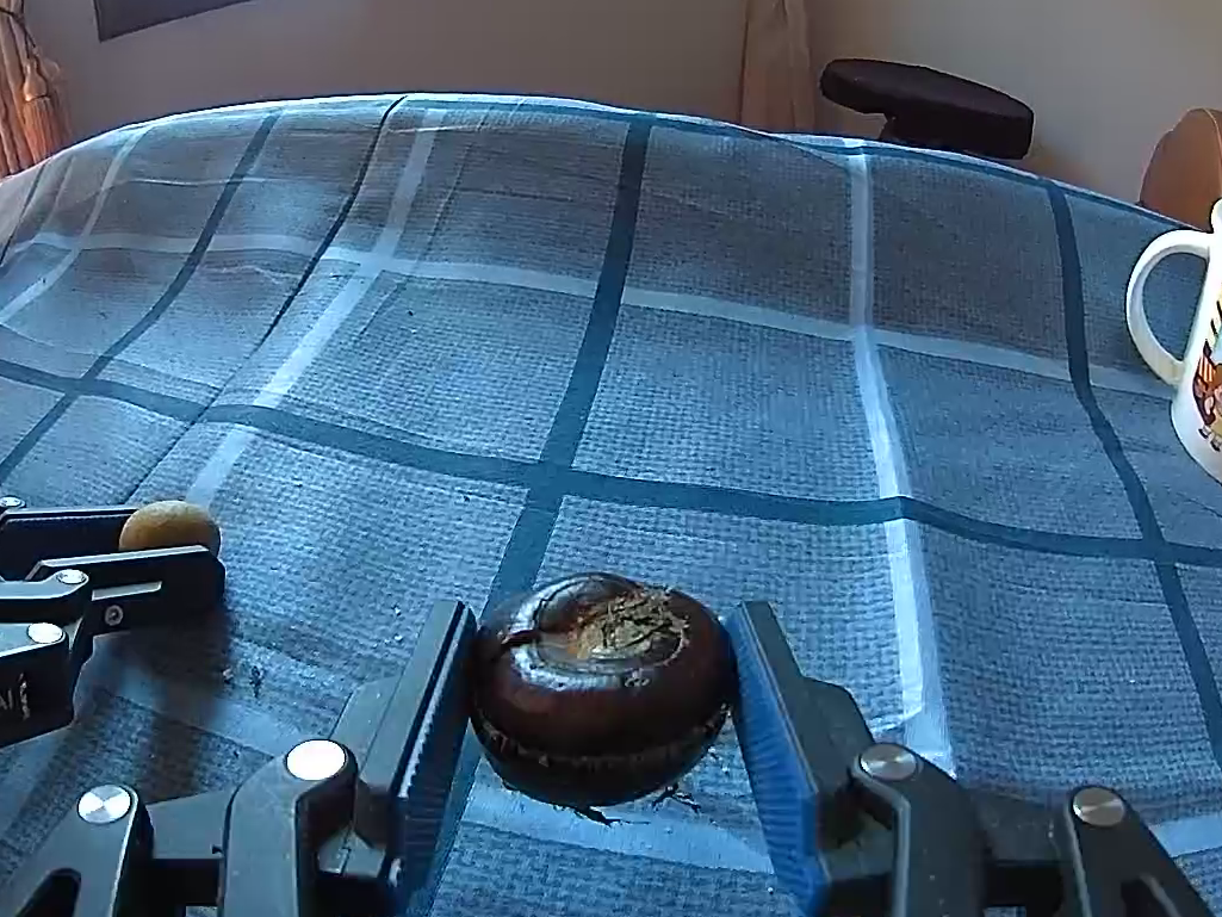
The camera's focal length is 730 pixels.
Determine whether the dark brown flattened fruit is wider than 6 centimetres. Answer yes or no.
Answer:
No
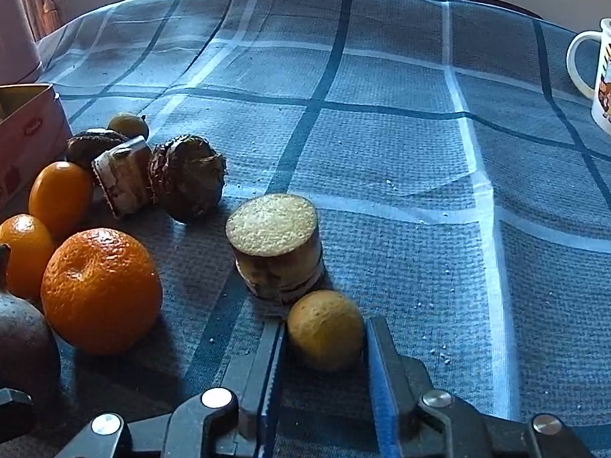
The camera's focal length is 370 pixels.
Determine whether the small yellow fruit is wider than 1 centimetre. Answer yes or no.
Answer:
Yes
